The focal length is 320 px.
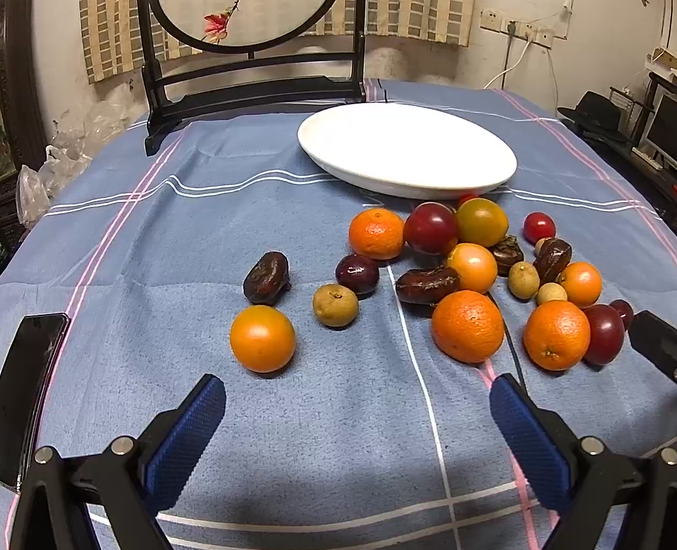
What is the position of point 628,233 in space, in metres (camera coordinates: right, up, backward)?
(0.358, 0.056, -0.278)

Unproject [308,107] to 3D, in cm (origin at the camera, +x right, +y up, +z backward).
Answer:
(-5.7, 29.8, -51.8)

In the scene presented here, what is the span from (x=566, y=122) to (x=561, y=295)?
137.5 cm

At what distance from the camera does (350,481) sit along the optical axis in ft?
0.44

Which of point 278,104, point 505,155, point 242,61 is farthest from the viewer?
point 278,104

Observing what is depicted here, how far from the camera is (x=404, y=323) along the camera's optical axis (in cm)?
20.3

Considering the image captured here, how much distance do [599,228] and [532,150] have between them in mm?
199

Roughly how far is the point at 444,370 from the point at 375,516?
9.2cm

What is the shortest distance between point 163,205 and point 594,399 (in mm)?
405

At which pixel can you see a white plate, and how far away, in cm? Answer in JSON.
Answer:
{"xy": [356, 158], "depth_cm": 35.6}

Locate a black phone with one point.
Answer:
(19,400)

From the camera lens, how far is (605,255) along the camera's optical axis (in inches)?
9.91

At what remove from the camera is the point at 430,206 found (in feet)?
0.70

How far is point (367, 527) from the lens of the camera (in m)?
0.12

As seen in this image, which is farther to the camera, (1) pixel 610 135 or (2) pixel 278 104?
(1) pixel 610 135

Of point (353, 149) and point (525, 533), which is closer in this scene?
point (525, 533)

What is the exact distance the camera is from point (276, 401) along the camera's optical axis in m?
0.17

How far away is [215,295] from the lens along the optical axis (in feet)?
0.72

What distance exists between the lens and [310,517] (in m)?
0.12
